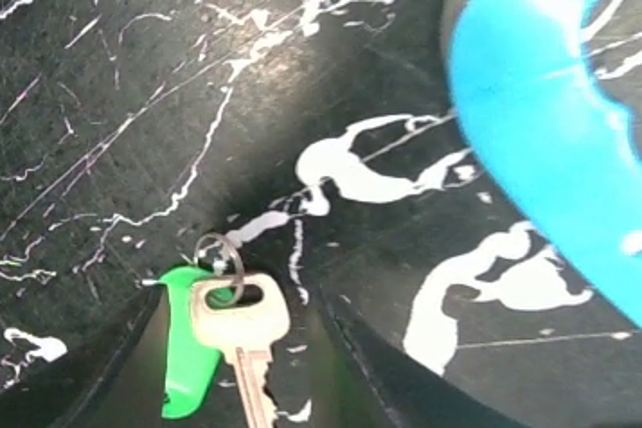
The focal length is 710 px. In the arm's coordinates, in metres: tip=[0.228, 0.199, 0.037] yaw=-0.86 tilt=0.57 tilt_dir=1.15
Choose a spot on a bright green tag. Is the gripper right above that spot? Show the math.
Bright green tag: pixel (186, 355)
Where the gripper would land: (265, 255)
Offset right in the picture ≈ -0.021 m
Offset up in the picture ≈ -0.031 m
Picture right, in the arm's axes = (cos(yaw), sin(yaw)) = (cos(-0.86), sin(-0.86)) = (0.652, -0.758)
Picture up, in the arm's axes = (-sin(yaw), cos(yaw)) = (0.758, 0.652)
Move = offset right · picture right + offset up · picture up = -0.021 · (0.652, -0.758) + (-0.031) · (0.758, 0.652) = (-0.037, -0.004) m
Goal = tip + move = (0.228, 0.199) + (-0.037, -0.004) = (0.191, 0.195) m
Distance to move = √((-0.037)² + (-0.004)²) = 0.037 m
Lined up (within 0.02 m)? 0.037 ≥ 0.02, so no
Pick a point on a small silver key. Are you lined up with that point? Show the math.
Small silver key: pixel (247, 337)
Where the gripper would land: (265, 255)
Offset right in the picture ≈ -0.004 m
Offset up in the picture ≈ -0.023 m
Picture right, in the arm's axes = (cos(yaw), sin(yaw)) = (cos(-0.86), sin(-0.86)) = (0.652, -0.758)
Picture up, in the arm's axes = (-sin(yaw), cos(yaw)) = (0.758, 0.652)
Move = offset right · picture right + offset up · picture up = -0.004 · (0.652, -0.758) + (-0.023) · (0.758, 0.652) = (-0.020, -0.012) m
Goal = tip + move = (0.228, 0.199) + (-0.020, -0.012) = (0.208, 0.187) m
Distance to move = √((-0.020)² + (-0.012)²) = 0.023 m
Lined up (within 0.02 m)? 0.023 ≥ 0.02, so no
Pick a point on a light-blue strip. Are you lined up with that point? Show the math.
Light-blue strip: pixel (603, 220)
Where the gripper would land: (265, 255)
Offset right in the picture ≈ 0.072 m
Offset up in the picture ≈ 0.019 m
Picture right, in the arm's axes = (cos(yaw), sin(yaw)) = (cos(-0.86), sin(-0.86)) = (0.652, -0.758)
Picture up, in the arm's axes = (-sin(yaw), cos(yaw)) = (0.758, 0.652)
Move = offset right · picture right + offset up · picture up = 0.072 · (0.652, -0.758) + 0.019 · (0.758, 0.652) = (0.061, -0.042) m
Goal = tip + move = (0.228, 0.199) + (0.061, -0.042) = (0.289, 0.157) m
Distance to move = √(0.061² + (-0.042)²) = 0.074 m
Lined up (within 0.02 m)? 0.074 ≥ 0.02, so no
